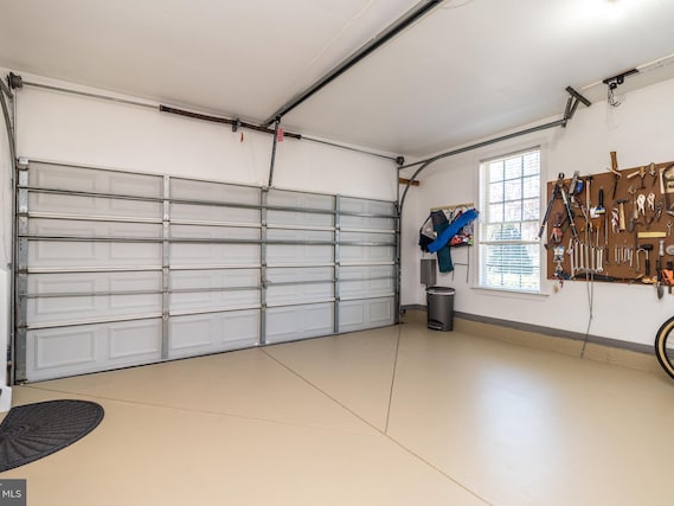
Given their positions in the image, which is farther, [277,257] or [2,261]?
[277,257]

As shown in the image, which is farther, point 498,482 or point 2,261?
point 2,261

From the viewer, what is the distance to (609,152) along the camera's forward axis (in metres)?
4.03

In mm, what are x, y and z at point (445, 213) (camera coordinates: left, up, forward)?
(-1905, 689, 5867)

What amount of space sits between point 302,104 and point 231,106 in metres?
0.90

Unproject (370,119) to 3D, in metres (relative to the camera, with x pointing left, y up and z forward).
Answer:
(-0.45, 1.85, 4.57)

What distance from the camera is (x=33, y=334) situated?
3246 millimetres

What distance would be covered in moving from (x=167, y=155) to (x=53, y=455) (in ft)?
10.4

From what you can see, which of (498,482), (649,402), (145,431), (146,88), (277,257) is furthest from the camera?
(277,257)

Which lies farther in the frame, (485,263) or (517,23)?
(485,263)

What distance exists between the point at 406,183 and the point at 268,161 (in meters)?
2.78

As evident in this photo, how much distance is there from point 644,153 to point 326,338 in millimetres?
4524

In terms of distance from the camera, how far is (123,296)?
370 centimetres

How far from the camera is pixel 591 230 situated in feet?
13.7

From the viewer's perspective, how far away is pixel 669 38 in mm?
2947

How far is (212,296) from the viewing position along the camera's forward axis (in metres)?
4.27

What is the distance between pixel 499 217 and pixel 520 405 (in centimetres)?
314

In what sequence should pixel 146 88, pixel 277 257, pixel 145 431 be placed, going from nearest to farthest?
pixel 145 431, pixel 146 88, pixel 277 257

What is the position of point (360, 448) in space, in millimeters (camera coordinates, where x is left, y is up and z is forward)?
(-152, -1302, 2192)

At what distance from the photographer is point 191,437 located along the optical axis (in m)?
2.28

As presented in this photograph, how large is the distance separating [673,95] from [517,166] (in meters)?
1.69

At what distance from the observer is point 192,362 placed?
3903 millimetres

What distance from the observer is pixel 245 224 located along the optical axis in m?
4.47
